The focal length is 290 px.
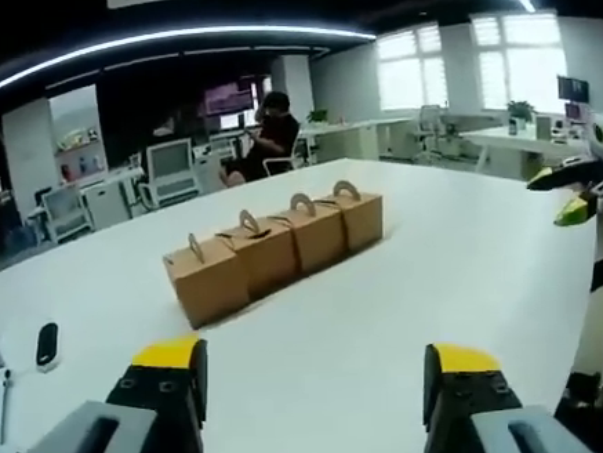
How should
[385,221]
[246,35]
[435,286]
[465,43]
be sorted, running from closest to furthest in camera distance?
[435,286], [385,221], [465,43], [246,35]

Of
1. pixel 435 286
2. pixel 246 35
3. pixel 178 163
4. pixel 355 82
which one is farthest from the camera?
pixel 355 82

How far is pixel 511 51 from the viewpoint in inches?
119.36

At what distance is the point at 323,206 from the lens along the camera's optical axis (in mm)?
520

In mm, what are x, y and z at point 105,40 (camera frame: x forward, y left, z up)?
(2479, 2499, 2282)

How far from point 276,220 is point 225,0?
3.65m

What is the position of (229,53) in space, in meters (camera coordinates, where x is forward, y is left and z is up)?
(4.871, 1.435, 3.372)

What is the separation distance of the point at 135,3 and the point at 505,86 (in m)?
5.04

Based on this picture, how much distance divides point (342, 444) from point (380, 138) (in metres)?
5.02

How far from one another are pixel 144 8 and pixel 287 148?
248.4cm

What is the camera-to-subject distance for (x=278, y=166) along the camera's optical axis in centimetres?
257.6

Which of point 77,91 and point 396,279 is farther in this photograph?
point 77,91

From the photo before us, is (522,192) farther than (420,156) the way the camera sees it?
No

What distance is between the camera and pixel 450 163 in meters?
4.19

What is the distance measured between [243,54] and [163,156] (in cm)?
400.1

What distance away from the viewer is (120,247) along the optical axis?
0.71 meters

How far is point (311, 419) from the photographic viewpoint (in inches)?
9.03

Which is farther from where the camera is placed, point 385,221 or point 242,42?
point 242,42

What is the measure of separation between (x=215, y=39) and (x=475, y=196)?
4.94 m

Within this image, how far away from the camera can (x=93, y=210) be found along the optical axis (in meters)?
2.45

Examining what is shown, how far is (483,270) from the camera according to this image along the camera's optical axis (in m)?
0.39

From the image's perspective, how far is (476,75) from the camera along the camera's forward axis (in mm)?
3661

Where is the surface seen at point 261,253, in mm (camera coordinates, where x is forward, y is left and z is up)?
(427, 59, -40)
